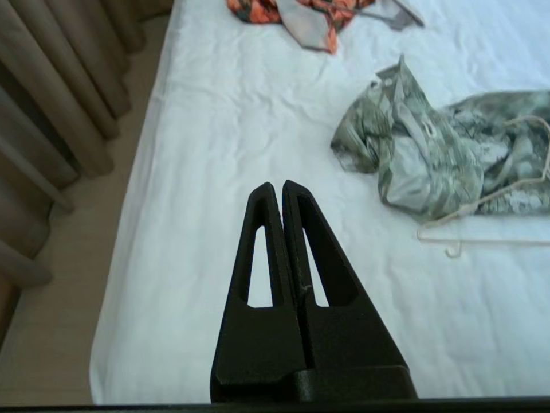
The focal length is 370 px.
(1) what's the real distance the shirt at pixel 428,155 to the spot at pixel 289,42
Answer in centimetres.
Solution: about 48.0 cm
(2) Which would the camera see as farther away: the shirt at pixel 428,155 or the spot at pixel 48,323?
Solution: the spot at pixel 48,323
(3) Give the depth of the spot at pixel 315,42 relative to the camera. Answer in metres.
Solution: about 0.904 m
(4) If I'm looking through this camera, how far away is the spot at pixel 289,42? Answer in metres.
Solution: about 0.931 m
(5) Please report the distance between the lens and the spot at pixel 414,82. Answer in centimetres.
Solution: about 74.0 cm
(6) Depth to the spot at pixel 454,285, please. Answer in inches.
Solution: about 22.6 in
